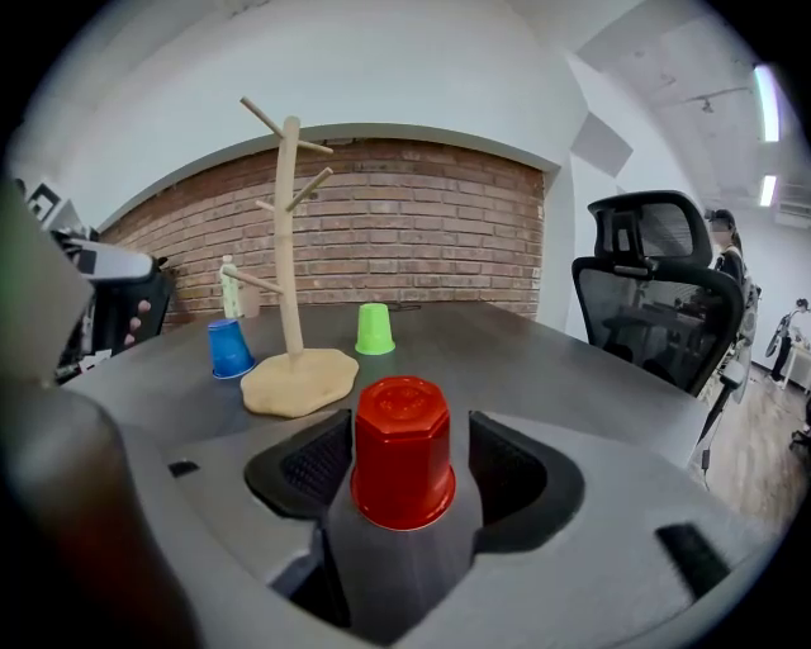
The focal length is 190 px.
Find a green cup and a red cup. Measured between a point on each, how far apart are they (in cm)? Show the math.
Green cup: pixel (375, 341), depth: about 32.1 cm
Red cup: pixel (403, 483), depth: about 7.4 cm
Offset across the image: about 6.3 cm
Depth offset = 32.1 - 7.4 = 24.7 cm
Total distance = sqrt(offset across the image^2 + depth offset^2) = sqrt(6.3^2 + 24.7^2) = 25.5 cm
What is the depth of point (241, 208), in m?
0.605
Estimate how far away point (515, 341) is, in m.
0.375
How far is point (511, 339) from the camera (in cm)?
38.7
